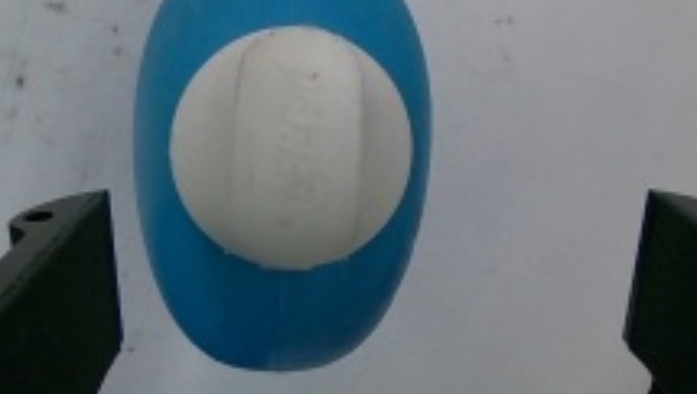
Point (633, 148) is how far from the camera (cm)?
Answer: About 30.2 cm
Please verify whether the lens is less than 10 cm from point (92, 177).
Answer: No
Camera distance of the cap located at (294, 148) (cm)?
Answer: About 8.8 cm
